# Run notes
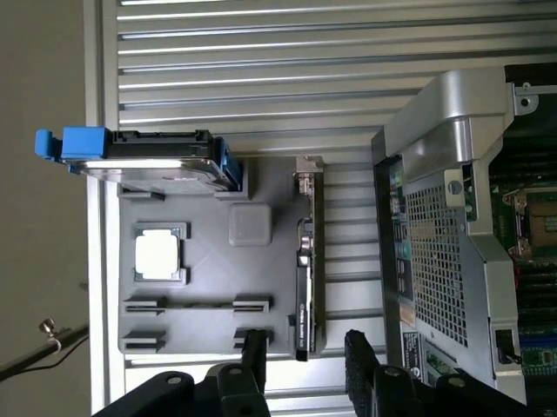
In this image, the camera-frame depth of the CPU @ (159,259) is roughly 35.0 cm.
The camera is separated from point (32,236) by 123.0 cm.
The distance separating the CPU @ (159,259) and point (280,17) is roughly 30.1 cm.
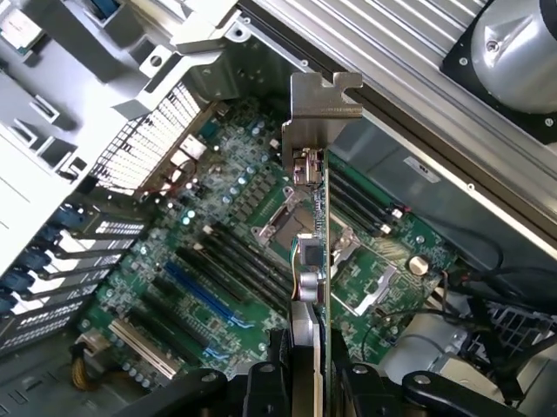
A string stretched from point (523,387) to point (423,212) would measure 16.7 cm.
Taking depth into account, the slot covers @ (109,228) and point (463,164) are 28.2 cm apart.
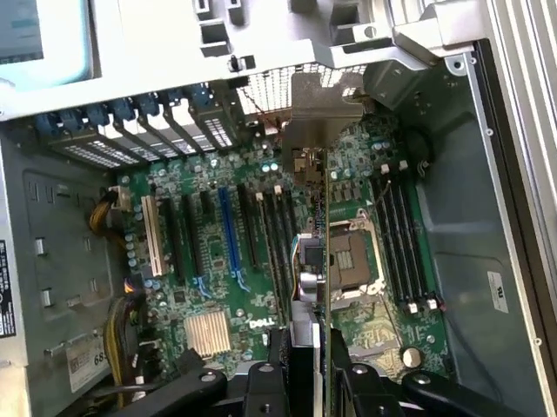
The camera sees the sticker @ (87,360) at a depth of 28.8 cm.
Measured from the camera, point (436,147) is 31.5 cm away.
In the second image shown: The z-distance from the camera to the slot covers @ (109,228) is 29.7 cm.
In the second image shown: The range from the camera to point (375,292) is 31.7 cm.
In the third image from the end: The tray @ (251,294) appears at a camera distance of 36.2 cm.
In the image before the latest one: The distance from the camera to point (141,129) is 26.8 cm.
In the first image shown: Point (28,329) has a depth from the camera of 121.5 cm.
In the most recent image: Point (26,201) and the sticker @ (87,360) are 14.2 cm apart.
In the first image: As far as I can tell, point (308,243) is 29.1 cm from the camera.
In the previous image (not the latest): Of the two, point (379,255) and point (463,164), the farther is point (379,255).
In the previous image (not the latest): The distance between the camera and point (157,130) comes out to 30.0 cm.
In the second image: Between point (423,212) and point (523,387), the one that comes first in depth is point (523,387).
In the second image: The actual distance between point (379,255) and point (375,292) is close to 6.2 cm.
